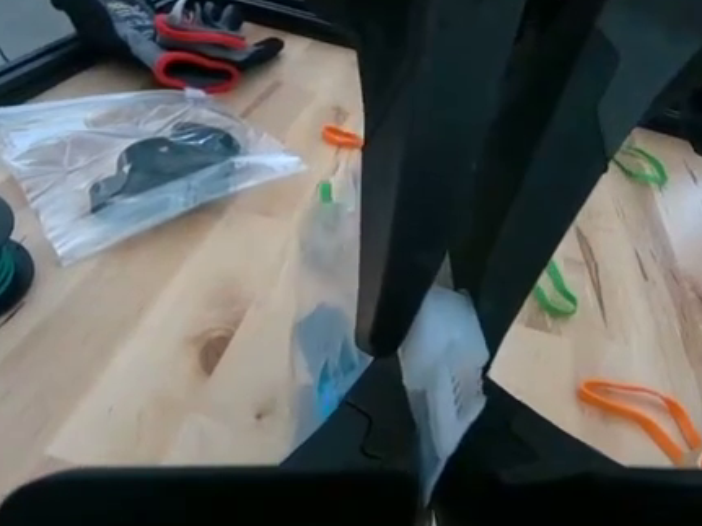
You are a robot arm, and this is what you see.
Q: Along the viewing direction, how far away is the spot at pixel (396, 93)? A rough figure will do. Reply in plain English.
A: Its depth is about 78 mm.
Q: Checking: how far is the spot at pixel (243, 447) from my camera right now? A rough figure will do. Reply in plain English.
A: I'd say 226 mm.
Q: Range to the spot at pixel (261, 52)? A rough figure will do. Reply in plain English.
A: The depth is 499 mm.
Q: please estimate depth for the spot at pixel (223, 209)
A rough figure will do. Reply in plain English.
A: About 343 mm from the camera.
